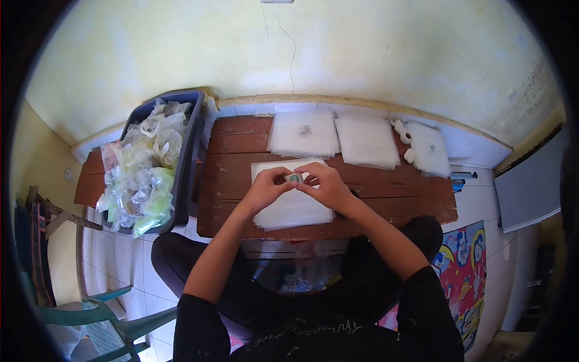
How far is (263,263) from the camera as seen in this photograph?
74.8 cm

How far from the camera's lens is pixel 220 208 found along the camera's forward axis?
20.85 inches

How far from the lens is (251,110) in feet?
2.072

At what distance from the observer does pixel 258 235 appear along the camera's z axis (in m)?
0.514

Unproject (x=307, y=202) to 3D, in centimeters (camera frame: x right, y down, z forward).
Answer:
(4.4, 4.1, 51.9)

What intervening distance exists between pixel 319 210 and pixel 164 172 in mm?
435

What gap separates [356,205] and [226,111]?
22.03 inches

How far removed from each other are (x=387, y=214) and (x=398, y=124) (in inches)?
14.20

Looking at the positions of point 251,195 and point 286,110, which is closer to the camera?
point 251,195

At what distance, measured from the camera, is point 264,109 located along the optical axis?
0.629m

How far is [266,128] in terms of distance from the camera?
614 millimetres

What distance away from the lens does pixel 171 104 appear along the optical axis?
0.525 metres

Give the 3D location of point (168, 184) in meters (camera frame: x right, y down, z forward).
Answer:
(-0.305, -0.010, 0.382)

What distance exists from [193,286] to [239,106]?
0.589 metres

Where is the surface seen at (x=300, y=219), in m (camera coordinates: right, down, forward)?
(0.023, 0.087, 0.513)

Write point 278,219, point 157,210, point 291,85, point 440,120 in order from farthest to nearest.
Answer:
point 440,120, point 291,85, point 278,219, point 157,210

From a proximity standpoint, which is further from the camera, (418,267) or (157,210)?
(157,210)

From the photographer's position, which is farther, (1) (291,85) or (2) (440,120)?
(2) (440,120)

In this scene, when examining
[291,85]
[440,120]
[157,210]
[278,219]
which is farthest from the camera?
[440,120]

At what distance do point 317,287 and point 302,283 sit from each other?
0.233 feet

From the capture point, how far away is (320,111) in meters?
0.620

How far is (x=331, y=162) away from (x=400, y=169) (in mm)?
261

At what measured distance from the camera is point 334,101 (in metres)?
0.612
